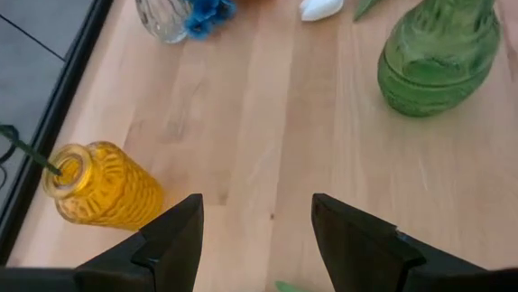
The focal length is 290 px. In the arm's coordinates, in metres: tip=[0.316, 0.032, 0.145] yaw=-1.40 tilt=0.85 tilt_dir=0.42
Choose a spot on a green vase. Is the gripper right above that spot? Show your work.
Green vase: pixel (439, 53)
Spot straight below the gripper: (295, 263)
Error right in the image ≈ 0.113 m
Error up in the image ≈ 0.116 m
Image right, in the arm's axes = (cos(yaw), sin(yaw)) = (cos(-1.40), sin(-1.40)) = (0.170, -0.985)
Image up, in the arm's axes = (-sin(yaw), cos(yaw)) = (0.985, 0.170)
Move = error right × image right + error up × image up = 0.113 × (0.170, -0.985) + 0.116 × (0.985, 0.170) = (0.133, -0.092) m
Target = tip + move = (0.316, 0.032) + (0.133, -0.092) = (0.449, -0.060) m
Length of the move = √(0.133² + (-0.092)²) = 0.162 m
Lined up (within 0.02 m)? 0.162 ≥ 0.02, so no
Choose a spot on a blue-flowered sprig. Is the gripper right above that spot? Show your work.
Blue-flowered sprig: pixel (209, 18)
Spot straight below the gripper: (295, 263)
Error right in the image ≈ -0.075 m
Error up in the image ≈ 0.293 m
Image right, in the arm's axes = (cos(yaw), sin(yaw)) = (cos(-1.40), sin(-1.40)) = (0.170, -0.985)
Image up, in the arm's axes = (-sin(yaw), cos(yaw)) = (0.985, 0.170)
Move = error right × image right + error up × image up = -0.075 × (0.170, -0.985) + 0.293 × (0.985, 0.170) = (0.276, 0.124) m
Target = tip + move = (0.316, 0.032) + (0.276, 0.124) = (0.592, 0.156) m
Length of the move = √(0.276² + 0.124²) = 0.303 m
Lined up (within 0.02 m)? 0.303 ≥ 0.02, so no
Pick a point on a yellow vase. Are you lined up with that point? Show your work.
Yellow vase: pixel (106, 193)
Spot straight below the gripper: (295, 263)
Error right in the image ≈ -0.136 m
Error up in the image ≈ 0.049 m
Image right, in the arm's axes = (cos(yaw), sin(yaw)) = (cos(-1.40), sin(-1.40)) = (0.170, -0.985)
Image up, in the arm's axes = (-sin(yaw), cos(yaw)) = (0.985, 0.170)
Move = error right × image right + error up × image up = -0.136 × (0.170, -0.985) + 0.049 × (0.985, 0.170) = (0.025, 0.142) m
Target = tip + move = (0.316, 0.032) + (0.025, 0.142) = (0.341, 0.174) m
Length of the move = √(0.025² + 0.142²) = 0.144 m
Lined up (within 0.02 m)? 0.144 ≥ 0.02, so no
